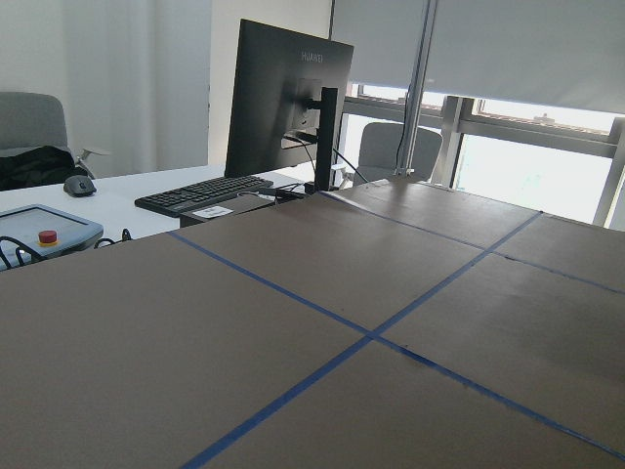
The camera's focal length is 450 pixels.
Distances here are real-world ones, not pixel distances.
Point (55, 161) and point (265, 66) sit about 148.8 cm from each other.
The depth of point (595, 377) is 48.6 cm.
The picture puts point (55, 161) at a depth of 199.7 cm.
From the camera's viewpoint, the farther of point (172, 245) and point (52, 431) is point (172, 245).
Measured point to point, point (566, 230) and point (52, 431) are 99.4 cm apart.
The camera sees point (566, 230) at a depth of 97.8 cm.
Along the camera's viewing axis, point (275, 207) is 92.2 cm out.
